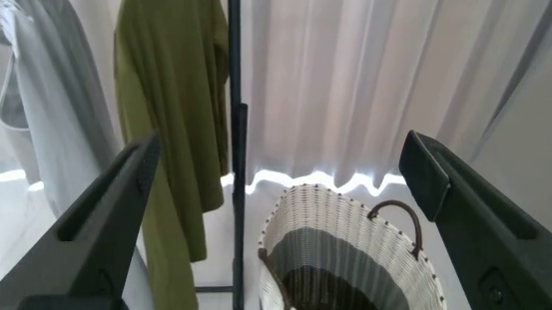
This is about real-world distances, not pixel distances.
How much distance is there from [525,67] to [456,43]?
0.984ft

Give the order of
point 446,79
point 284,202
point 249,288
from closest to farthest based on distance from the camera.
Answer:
1. point 284,202
2. point 249,288
3. point 446,79

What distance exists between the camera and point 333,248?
96.5 centimetres

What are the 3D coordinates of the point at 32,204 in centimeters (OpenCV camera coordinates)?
(-104.1, 21.4, 130.7)

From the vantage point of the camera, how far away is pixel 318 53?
1.250m

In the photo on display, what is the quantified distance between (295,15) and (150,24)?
83.1 centimetres

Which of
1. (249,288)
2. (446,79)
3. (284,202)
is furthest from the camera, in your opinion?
(446,79)

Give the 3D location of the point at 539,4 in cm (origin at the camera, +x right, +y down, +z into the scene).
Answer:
(96.6, -55.4, 121.1)

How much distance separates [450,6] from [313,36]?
510 millimetres

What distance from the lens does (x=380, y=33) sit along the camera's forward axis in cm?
122.3

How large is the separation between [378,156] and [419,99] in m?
0.334

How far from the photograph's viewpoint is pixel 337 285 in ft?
3.299

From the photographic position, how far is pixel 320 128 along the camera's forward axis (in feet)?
4.841

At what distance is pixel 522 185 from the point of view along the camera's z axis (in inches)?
44.05

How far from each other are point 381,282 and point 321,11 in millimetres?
903

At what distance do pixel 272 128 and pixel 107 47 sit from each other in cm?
73.4

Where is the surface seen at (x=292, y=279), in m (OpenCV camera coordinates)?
(0.053, 0.396, 1.035)

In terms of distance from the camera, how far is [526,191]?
1100 mm

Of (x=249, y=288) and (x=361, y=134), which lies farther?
(x=361, y=134)

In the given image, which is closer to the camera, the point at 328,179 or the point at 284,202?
the point at 284,202

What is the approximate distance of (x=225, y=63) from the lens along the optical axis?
57.7 centimetres

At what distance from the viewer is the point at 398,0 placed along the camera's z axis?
1.161 meters

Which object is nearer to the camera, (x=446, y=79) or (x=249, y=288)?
(x=249, y=288)
